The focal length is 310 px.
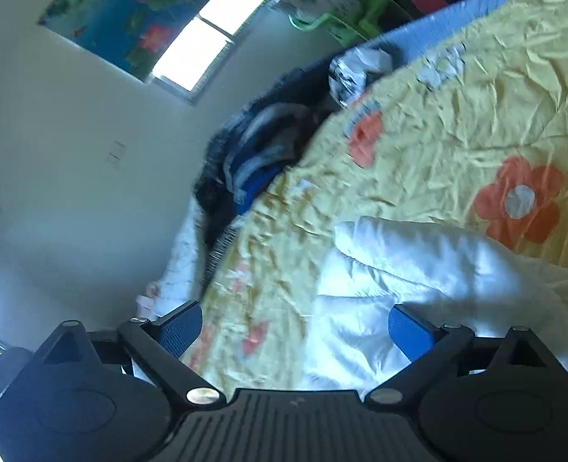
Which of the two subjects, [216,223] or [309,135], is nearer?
[309,135]

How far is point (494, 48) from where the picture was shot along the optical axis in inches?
11.79

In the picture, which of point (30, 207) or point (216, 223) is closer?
point (216, 223)

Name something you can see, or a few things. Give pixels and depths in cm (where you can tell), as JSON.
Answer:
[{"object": "white garment", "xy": [405, 285]}, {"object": "window", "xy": [212, 35]}, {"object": "bedspread", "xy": [488, 110], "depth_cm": 27.9}]

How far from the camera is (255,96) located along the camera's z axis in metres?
2.048

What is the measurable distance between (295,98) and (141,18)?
68.22 inches

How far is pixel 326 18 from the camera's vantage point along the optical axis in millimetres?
1572

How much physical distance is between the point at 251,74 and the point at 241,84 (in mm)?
101

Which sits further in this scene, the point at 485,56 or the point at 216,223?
the point at 216,223

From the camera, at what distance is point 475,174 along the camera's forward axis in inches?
10.66

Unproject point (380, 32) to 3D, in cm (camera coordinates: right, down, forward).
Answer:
(58.9, -124.0, 159.9)

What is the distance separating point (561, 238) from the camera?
16.7 cm

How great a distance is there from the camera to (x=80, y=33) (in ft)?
5.024

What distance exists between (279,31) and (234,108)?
2.256 feet

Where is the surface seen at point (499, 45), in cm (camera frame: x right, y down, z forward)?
(28.8, -25.2, 29.0)

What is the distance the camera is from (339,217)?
449 mm

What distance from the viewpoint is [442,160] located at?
320 mm

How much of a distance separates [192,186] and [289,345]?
6.087 ft
